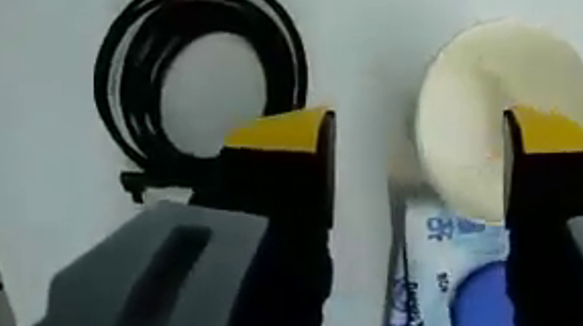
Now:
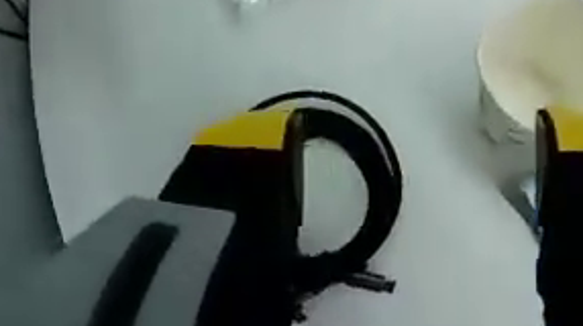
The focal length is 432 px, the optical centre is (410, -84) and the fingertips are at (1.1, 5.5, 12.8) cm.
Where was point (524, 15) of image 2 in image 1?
[505, 38]
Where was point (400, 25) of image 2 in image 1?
out of view
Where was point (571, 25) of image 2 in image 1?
[548, 66]
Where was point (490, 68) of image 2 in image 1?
[444, 68]
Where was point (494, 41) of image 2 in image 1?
[464, 46]
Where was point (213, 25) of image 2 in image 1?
out of view
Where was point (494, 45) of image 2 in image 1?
[462, 49]
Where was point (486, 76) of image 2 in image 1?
[432, 77]
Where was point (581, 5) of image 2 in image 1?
[566, 53]
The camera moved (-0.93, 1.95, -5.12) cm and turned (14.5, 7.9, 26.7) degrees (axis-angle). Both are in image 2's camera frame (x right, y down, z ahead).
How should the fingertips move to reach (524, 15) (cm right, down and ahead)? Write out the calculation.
In image 1: (505, 38)
Lens distortion: small
Without the rotation = (505, 38) rotated by (-14.5, -7.9, -26.7) degrees = (525, 110)
Parallax in y = 110 - 15 = 95 px
Pixels from centre = 110 - (-84) = 194 px
Depth = (focal length · move down - pixels from centre · move ahead) / parallax = (432 · 1.95 - 194 · (-5.12)) / 95 = (842.4 - (-993.28)) / 95 = 1835.68 / 95 = 19.3 cm
Right of the camera ≈ 5.4 cm
Down from the camera ≈ 4.7 cm
From the fingertips = (right, down, depth) - fingertips = (5.4, 4.7, 19.3) - (1.1, 5.5, 12.8) = (4.3, -0.8, 6.5) cm
Between the fingers? no
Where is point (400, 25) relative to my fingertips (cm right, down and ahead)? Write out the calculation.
In image 1: out of view, so can't triangulate
Depth ≈ 27.3 cm
Right of the camera ≈ -0.7 cm
Down from the camera ≈ 7.1 cm
From the fingertips = (right, down, depth) - fingertips = (-0.7, 7.1, 27.3) - (1.1, 5.5, 12.8) = (-1.8, 1.6, 14.5) cm
Between the fingers? no
